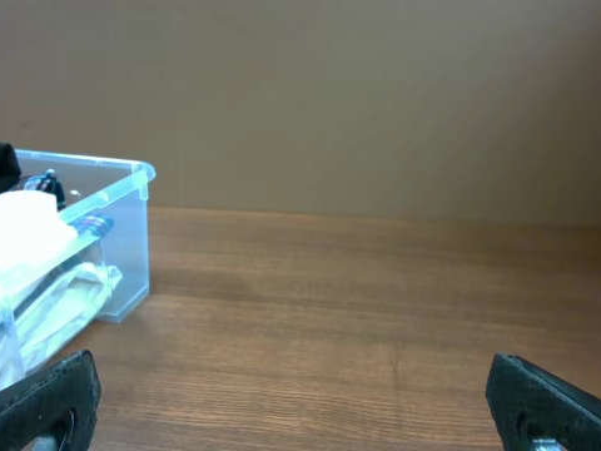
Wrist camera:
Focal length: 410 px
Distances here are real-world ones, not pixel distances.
[request] Give me the direct distance from pixel 150,274 to pixel 65,38. No need to be exact.
[reply] 34 centimeters
[request] Find the real distance, not the image one, between pixel 322,305 and pixel 202,160. No need to be exact.
[reply] 30 centimeters
[request] Does the camera see pixel 65,38 at a greater distance than pixel 105,308? (yes/no)
[reply] yes
[request] Quick one: depth of pixel 129,130? No need to be exact.
[reply] 59 centimeters
[request] How far does pixel 363,258 sit from pixel 129,130? No need to be exact.
[reply] 38 centimeters
[request] Estimate depth: pixel 363,258. No need to be exact.
[reply] 52 centimeters
